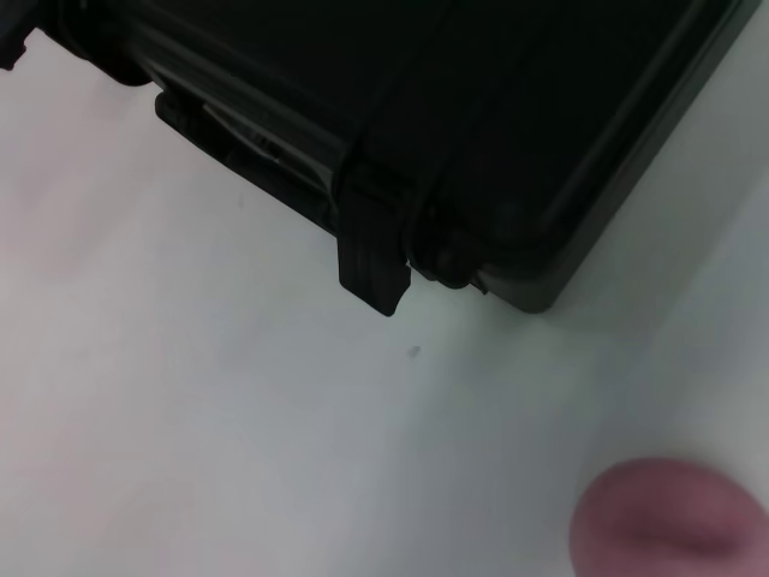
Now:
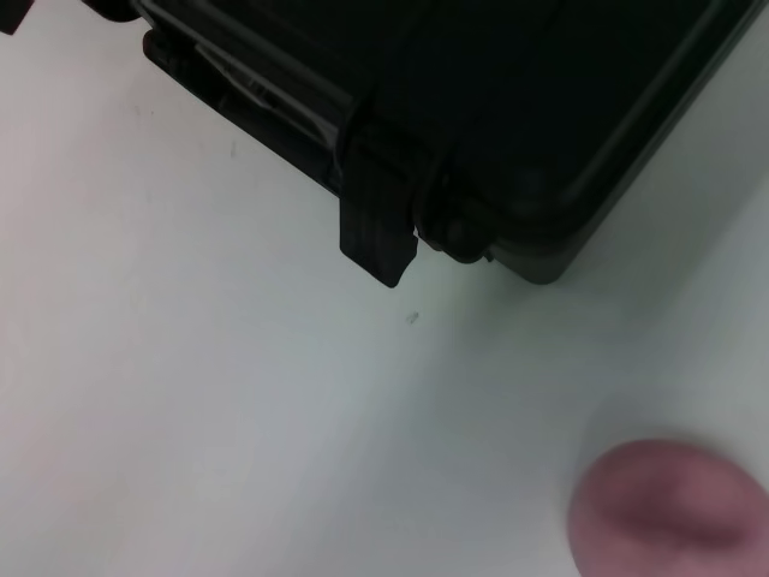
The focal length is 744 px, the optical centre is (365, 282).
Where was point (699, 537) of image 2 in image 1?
[697, 549]
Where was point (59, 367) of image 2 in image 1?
[78, 412]
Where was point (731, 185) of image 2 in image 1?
[709, 214]
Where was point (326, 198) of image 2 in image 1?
[326, 239]
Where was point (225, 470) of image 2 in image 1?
[238, 506]
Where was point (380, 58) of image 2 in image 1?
[369, 104]
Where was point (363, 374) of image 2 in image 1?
[368, 407]
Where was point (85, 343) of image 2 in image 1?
[103, 388]
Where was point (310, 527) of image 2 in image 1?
[322, 559]
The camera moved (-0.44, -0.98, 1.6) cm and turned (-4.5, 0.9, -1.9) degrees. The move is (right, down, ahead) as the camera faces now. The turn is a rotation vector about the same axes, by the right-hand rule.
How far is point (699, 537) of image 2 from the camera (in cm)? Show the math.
Match in image 1: (697, 549)
Lens distortion: small
Corrected for the turn = (697, 549) rotated by (4.5, -0.9, 1.9) degrees = (667, 493)
Parallax in y = 493 - 537 = -44 px
Pixels from centre = 493 - 282 = 211 px
Depth = (focal length * move down - pixels from centre * move ahead) / parallax = (744 * (-0.98) - 211 * 1.6) / (-44) = (-729.12 - 337.6) / (-44) = -1066.72 / (-44) = 24.2 cm
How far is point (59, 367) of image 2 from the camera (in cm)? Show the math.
Match in image 1: (78, 412)
Lens distortion: small
Corrected for the turn = (78, 412) rotated by (4.5, -0.9, 1.9) degrees = (64, 343)
Parallax in y = 343 - 367 = -24 px
Pixels from centre = 343 - 282 = 61 px
Depth = (focal length * move down - pixels from centre * move ahead) / parallax = (744 * (-0.98) - 61 * 1.6) / (-24) = (-729.12 - 97.6) / (-24) = -826.72 / (-24) = 34.4 cm
